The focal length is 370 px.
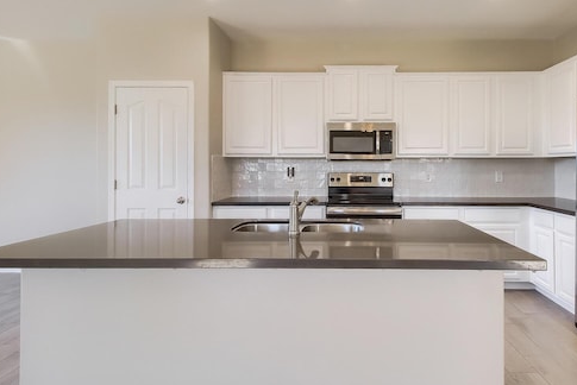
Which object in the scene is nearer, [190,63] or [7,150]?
[190,63]

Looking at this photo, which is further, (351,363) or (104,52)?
(104,52)

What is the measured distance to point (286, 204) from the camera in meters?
3.75

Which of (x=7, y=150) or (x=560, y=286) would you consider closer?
(x=560, y=286)

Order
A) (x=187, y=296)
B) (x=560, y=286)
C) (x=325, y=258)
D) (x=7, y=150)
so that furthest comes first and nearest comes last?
(x=7, y=150) > (x=560, y=286) > (x=187, y=296) > (x=325, y=258)

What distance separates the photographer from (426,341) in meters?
1.56

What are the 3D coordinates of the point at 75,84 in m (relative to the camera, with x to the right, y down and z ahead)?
(-2.61, -1.34, 4.70)

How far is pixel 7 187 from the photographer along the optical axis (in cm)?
482

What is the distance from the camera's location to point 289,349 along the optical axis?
162cm

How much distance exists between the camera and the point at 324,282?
1598 millimetres

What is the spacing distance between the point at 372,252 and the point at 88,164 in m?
4.37

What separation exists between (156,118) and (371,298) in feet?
9.91

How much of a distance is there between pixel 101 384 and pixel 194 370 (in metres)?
0.40

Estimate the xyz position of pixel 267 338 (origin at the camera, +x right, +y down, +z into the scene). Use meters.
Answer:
(-0.09, 0.62, 1.63)

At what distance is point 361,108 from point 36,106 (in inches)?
157

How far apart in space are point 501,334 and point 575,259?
1942mm

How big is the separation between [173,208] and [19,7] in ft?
7.92

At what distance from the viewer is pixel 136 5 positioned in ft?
11.2

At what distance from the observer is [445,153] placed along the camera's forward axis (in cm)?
396

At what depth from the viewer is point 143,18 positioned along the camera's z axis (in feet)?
12.0

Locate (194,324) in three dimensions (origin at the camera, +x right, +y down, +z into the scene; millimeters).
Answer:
(-399, 568, 1647)

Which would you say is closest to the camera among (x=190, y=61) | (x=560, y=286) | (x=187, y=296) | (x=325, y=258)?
(x=325, y=258)

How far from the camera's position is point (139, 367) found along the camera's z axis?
5.48ft
